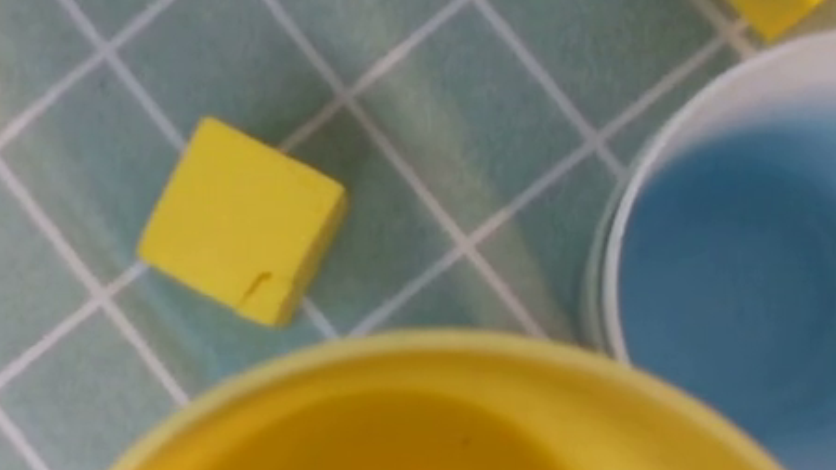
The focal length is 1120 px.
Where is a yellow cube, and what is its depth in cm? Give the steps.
Position in the image: (244, 221)
Edge pixels: (206, 294), (280, 154)
Size in pixels = √((280 - 206)² + (294 - 154)²) = 158 px
Real size ≈ 3.4 cm
Distance = focal length × real size / size in pixels = 1120 × 3.4 / 158 = 24.1 cm
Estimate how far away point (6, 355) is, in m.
0.284
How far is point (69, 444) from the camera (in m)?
0.283
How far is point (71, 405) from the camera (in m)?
0.283
